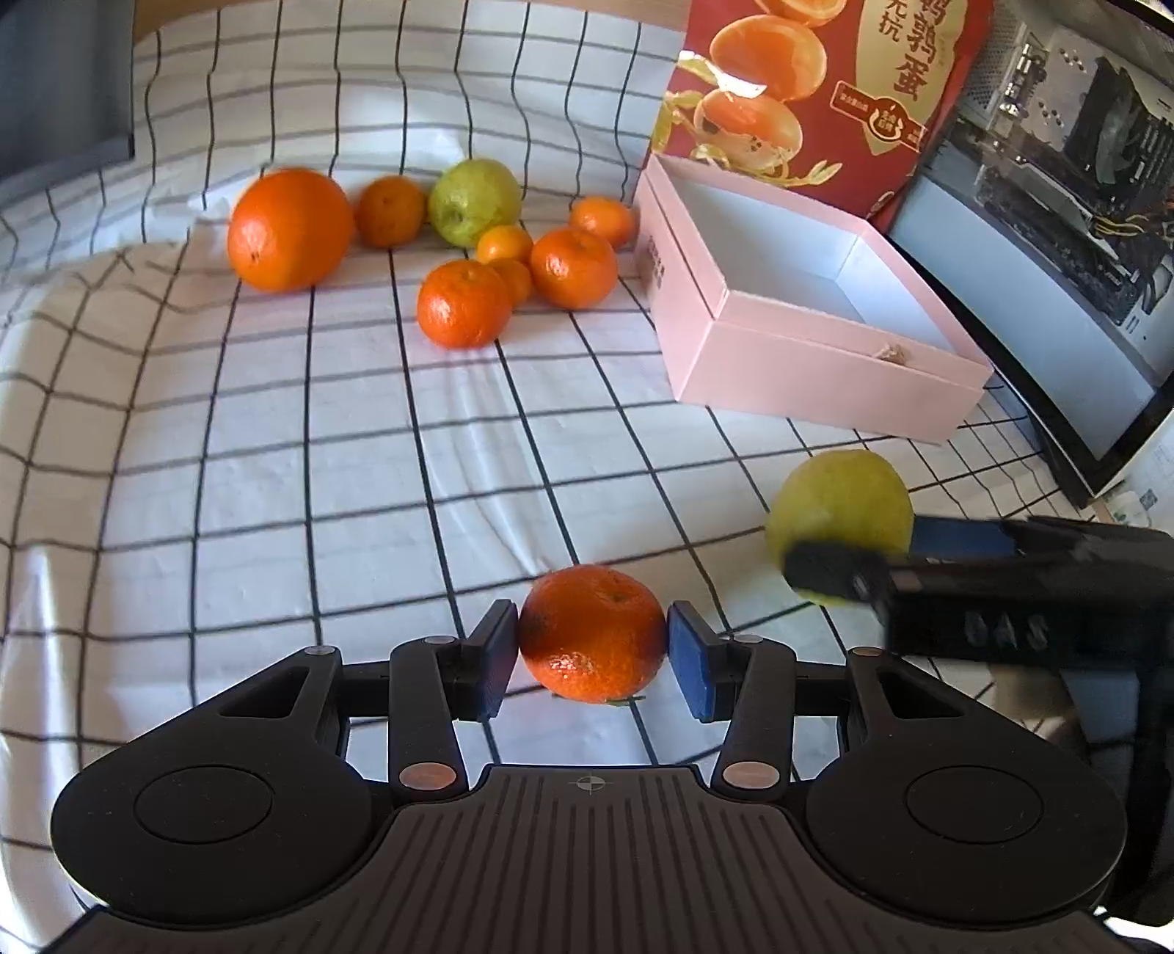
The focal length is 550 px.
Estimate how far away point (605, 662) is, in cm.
13.5
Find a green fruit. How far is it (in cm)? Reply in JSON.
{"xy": [473, 201], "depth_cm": 28.9}
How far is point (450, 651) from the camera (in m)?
0.099
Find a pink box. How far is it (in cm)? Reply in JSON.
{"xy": [807, 366], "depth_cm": 25.9}
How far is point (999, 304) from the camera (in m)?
0.374
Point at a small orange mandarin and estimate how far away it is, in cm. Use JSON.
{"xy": [593, 630], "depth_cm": 13.6}
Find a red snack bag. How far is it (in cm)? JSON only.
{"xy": [821, 88], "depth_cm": 31.6}
